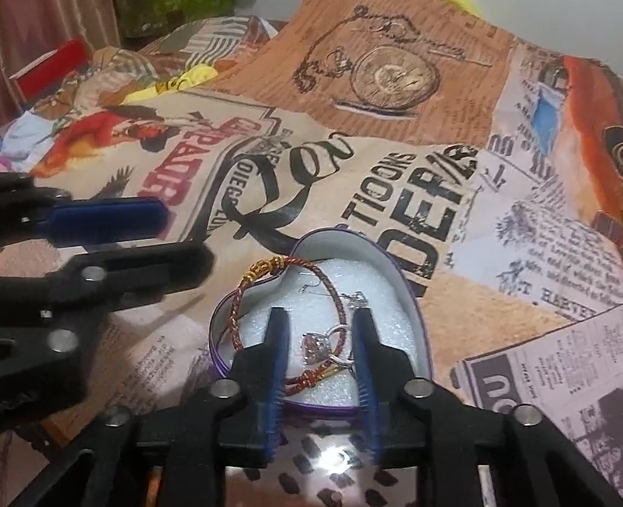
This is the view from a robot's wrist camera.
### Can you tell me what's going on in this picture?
A black gripper with blue-lined jaws is reaching toward an open, purple-rimmed container holding a few pieces of jewellery on white padding. The container sits on printed fabric, with other cloth and colourful items in the background.

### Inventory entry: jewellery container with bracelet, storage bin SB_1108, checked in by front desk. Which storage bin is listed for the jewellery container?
Storage bin SB_1108

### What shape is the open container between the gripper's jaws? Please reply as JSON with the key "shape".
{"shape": "heart"}

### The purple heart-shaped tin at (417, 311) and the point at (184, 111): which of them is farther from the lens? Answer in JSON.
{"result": "point at (184, 111)"}

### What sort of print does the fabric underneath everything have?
It has a newspaper-style print with lettering and pictures.

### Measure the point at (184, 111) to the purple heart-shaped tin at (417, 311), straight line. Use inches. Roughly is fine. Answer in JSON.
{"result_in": 15}

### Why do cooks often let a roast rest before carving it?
So it keeps more of its juices

